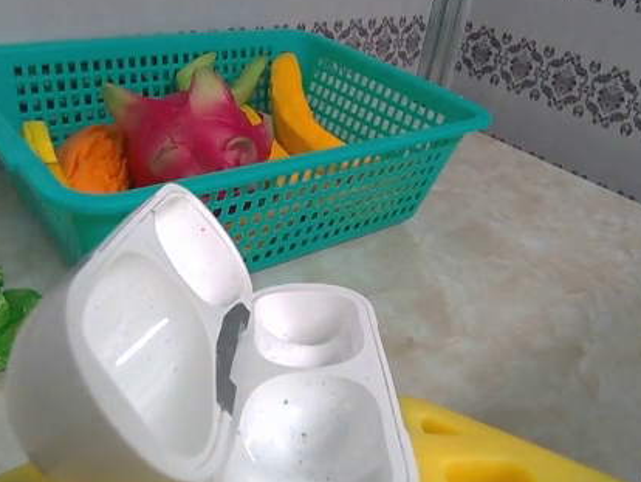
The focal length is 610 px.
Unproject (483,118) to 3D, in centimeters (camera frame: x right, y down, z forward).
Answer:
(12.7, -9.5, 47.2)

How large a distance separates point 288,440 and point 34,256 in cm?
39.6

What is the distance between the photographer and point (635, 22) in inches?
26.16

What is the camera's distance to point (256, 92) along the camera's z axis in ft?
1.866

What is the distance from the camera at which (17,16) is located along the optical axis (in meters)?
0.455

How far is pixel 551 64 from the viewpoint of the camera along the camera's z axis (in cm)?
74.5

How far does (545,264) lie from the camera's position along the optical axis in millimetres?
507

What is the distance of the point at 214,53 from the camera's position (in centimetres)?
55.9

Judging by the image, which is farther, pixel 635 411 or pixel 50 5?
pixel 50 5

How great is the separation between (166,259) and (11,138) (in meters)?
0.299

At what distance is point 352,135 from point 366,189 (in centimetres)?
15.1

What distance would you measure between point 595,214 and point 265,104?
0.339 m

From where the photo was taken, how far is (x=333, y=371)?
77 millimetres

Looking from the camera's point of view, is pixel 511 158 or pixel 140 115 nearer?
pixel 140 115

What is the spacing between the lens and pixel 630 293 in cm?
48.9

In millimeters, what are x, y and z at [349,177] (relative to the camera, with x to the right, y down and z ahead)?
(19, -44, 417)

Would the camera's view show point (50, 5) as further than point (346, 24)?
No
